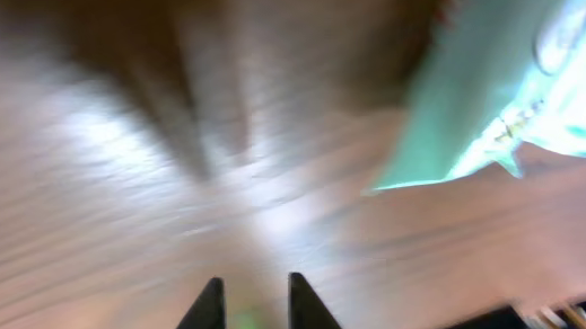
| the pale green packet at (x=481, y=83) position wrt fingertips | 6.8cm to the right, 5.1cm up and 3.6cm forward. |
